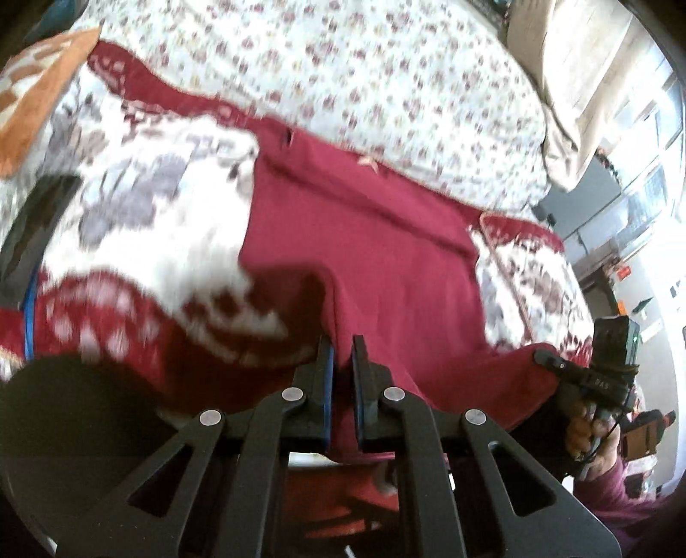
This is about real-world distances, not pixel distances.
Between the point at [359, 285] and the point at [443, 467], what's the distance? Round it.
approx. 9 in
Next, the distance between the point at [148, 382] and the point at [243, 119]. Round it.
approx. 17 in
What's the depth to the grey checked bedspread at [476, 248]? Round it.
no grey checked bedspread in view
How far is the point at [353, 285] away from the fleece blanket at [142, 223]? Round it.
approx. 8 in
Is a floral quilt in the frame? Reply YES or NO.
YES
